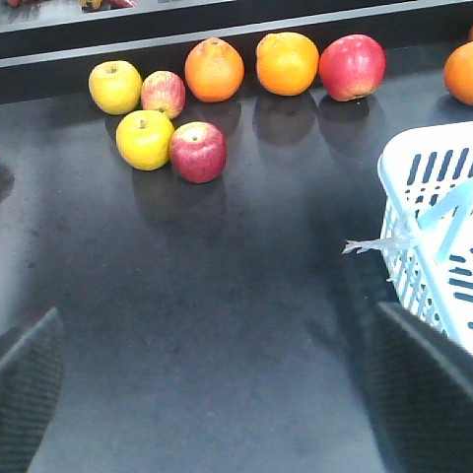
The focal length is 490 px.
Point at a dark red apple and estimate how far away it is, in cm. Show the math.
Pixel: (352, 64)
Edge pixels: (341, 37), (365, 96)
Apparent size = √((365 − 341)² + (96 − 37)²) = 64 px
True size ≈ 8.7 cm
Depth = focal length × true size / apparent size = 490 × 8.7 / 64 = 66.6 cm
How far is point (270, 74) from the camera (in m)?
0.709
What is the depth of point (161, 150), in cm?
64.1
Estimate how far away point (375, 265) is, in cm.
55.2
